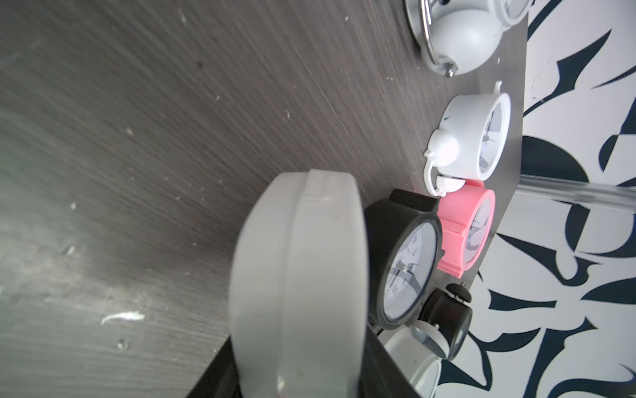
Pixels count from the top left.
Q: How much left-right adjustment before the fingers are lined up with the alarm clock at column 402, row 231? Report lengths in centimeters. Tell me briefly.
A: I'd say 7.0 cm right.
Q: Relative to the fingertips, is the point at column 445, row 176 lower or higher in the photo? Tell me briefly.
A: The point at column 445, row 176 is higher in the photo.
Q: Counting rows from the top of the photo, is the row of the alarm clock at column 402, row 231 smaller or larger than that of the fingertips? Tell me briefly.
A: The row number is smaller for the alarm clock at column 402, row 231.
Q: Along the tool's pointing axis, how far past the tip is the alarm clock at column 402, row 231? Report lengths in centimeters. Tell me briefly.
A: Close to 7.7 cm.
